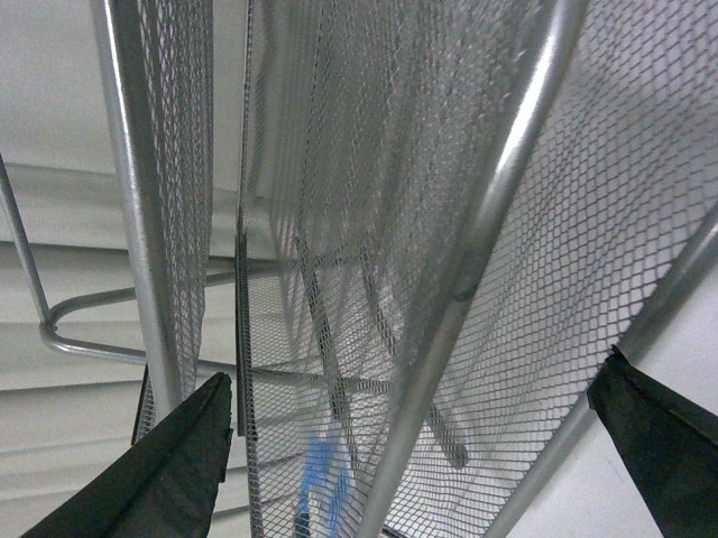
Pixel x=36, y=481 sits 0.535 m from the camera.
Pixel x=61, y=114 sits 0.330 m from the camera.
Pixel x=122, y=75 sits 0.078 m from the camera.
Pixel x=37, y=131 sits 0.331 m from the camera.
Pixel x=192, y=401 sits 0.087 m from the camera.
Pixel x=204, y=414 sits 0.085 m from the camera.
